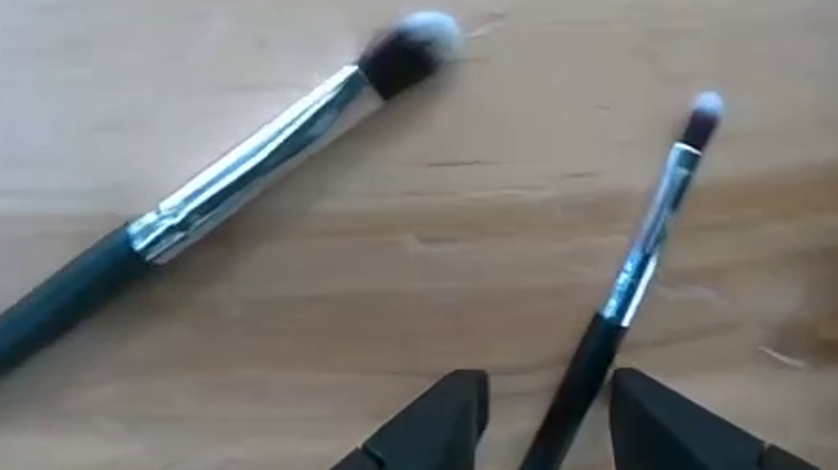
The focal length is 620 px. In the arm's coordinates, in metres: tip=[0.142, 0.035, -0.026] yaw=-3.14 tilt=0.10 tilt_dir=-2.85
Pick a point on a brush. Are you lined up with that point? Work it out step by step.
Brush: at (410, 50)
Spot straight below the gripper: (551, 391)
Offset right in the picture ≈ -0.023 m
Offset up in the picture ≈ 0.056 m
Picture right, in the arm's axes = (cos(yaw), sin(yaw)) = (cos(-3.14), sin(-3.14)) = (-1.000, -0.002)
Picture up, in the arm's axes = (-sin(yaw), cos(yaw)) = (0.002, -1.000)
Move = offset right * picture right + offset up * picture up = -0.023 * (-1.000, -0.002) + 0.056 * (0.002, -1.000) = (0.023, -0.056) m
Target = tip + move = (0.142, 0.035) + (0.023, -0.056) = (0.165, -0.021) m
Distance to move = sqrt(0.023^2 + (-0.056)^2) = 0.061 m
Lined up (within 0.02 m)? 0.061 >= 0.02, so no
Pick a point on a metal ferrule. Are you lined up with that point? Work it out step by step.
Metal ferrule: at (342, 99)
Spot straight below the gripper: (551, 391)
Offset right in the picture ≈ -0.032 m
Offset up in the picture ≈ 0.050 m
Picture right, in the arm's axes = (cos(yaw), sin(yaw)) = (cos(-3.14), sin(-3.14)) = (-1.000, -0.002)
Picture up, in the arm's axes = (-sin(yaw), cos(yaw)) = (0.002, -1.000)
Move = offset right * picture right + offset up * picture up = -0.032 * (-1.000, -0.002) + 0.050 * (0.002, -1.000) = (0.032, -0.050) m
Target = tip + move = (0.142, 0.035) + (0.032, -0.050) = (0.174, -0.015) m
Distance to move = sqrt(0.032^2 + (-0.050)^2) = 0.059 m
Lined up (within 0.02 m)? 0.059 >= 0.02, so no
